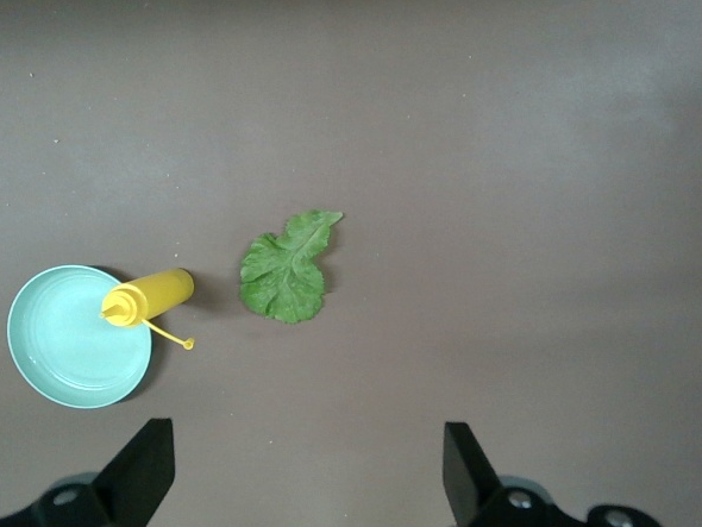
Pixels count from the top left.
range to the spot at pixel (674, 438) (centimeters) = 62
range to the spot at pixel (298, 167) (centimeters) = 59
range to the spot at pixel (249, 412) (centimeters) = 64
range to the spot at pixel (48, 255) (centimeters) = 62
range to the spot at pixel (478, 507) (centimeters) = 11
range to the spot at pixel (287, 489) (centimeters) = 65
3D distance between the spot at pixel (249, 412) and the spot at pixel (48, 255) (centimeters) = 35
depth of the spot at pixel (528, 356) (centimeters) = 61
